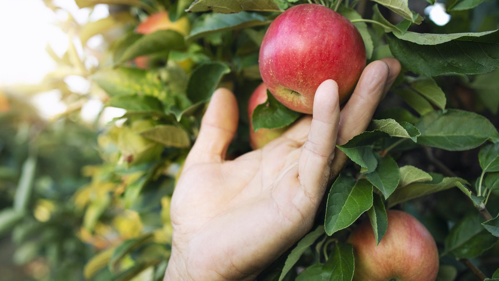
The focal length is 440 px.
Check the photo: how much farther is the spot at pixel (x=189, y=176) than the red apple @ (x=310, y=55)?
10.1 cm
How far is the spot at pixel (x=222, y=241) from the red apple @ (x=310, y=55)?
15.9 cm
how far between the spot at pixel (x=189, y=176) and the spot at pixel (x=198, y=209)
3.5 cm
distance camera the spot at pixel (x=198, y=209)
38.8 cm
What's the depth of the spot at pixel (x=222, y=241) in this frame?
34.8 cm
